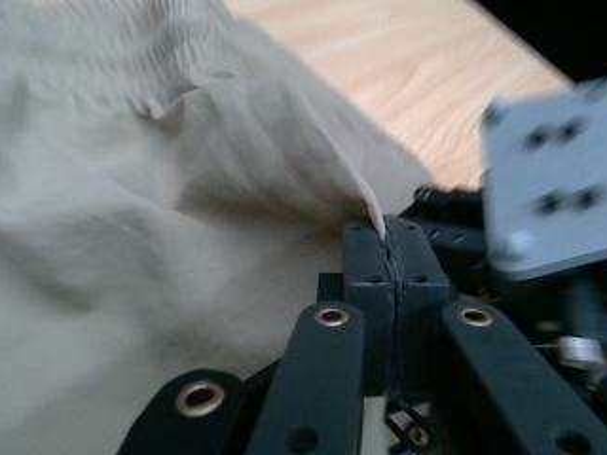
Prompt: Tell me the distance from the viewpoint to the surface at 412,319. (Unit: cm)
Response: approximately 7.9 cm

Prompt: Tell me how far into the scene the surface at 469,158 sits, measured from the camera. (Unit: cm)
Response: approximately 29.1 cm

Prompt: Which is the more distant of the surface at 196,44 and the surface at 158,334?
Response: the surface at 196,44

Prompt: Which is at a greater distance from the camera, the surface at 52,262 or the surface at 406,90?
Response: the surface at 406,90

Prompt: In this picture, how far from the camera is the surface at 14,27, in cm?
Response: approximately 24.2 cm

Prompt: What is the direct line distance between the surface at 14,27 and the surface at 412,319, in cm?
Response: approximately 27.6 cm

Prompt: What's the straight distance from the surface at 52,262 over to the surface at 158,334, in cm?
Response: approximately 5.5 cm

